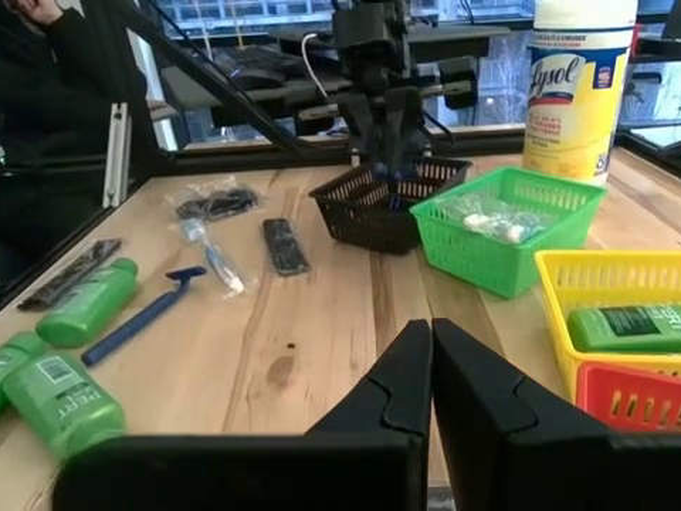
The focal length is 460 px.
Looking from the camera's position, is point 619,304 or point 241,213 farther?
point 241,213

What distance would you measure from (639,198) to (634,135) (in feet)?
0.756

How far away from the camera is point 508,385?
0.225 ft

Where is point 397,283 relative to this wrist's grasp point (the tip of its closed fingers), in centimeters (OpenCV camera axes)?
(2.7, 0.5, 28.8)

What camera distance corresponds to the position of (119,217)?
0.587 meters

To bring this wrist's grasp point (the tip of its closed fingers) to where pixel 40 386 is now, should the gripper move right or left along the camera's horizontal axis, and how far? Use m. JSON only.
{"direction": "left", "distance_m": 0.196}

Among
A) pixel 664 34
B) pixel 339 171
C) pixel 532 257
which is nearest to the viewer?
pixel 532 257

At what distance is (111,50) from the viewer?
640 mm

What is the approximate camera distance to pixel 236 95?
0.682 meters

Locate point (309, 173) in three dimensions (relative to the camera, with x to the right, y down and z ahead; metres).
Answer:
(-0.041, -0.117, 0.675)

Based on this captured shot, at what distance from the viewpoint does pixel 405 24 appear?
412 mm

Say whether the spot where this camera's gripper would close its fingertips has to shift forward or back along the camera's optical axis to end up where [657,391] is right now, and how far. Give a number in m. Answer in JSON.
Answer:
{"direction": "forward", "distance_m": 0.090}

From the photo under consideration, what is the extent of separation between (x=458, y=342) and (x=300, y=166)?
65.4 cm

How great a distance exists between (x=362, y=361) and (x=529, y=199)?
0.258 metres

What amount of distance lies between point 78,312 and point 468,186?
336 mm

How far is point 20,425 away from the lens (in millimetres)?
299

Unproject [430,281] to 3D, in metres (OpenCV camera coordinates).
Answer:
(0.078, 0.022, 0.393)

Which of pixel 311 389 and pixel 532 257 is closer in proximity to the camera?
pixel 311 389

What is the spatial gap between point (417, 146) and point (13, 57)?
1.358 meters

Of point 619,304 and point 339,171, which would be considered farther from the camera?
point 339,171

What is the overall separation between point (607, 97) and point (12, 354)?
0.587m

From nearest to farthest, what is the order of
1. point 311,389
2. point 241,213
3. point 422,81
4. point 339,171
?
point 311,389
point 422,81
point 241,213
point 339,171

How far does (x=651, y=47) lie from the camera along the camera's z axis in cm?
233.9

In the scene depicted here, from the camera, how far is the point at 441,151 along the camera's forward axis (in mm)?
723

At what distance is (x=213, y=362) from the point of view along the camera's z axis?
33.1 cm

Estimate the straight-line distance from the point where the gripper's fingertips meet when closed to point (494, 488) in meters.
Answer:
0.049

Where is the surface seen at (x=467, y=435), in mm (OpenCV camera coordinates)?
(20, 29, 72)
